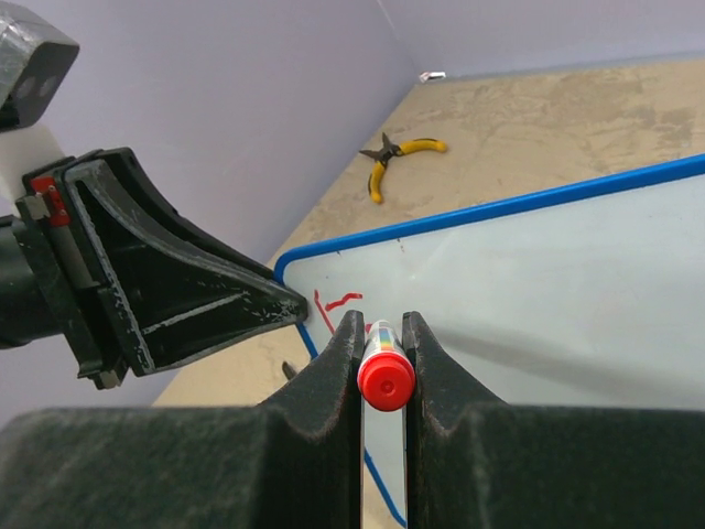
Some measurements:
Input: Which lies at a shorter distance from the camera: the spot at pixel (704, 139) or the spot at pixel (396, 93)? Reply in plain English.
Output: That would be the spot at pixel (704, 139).
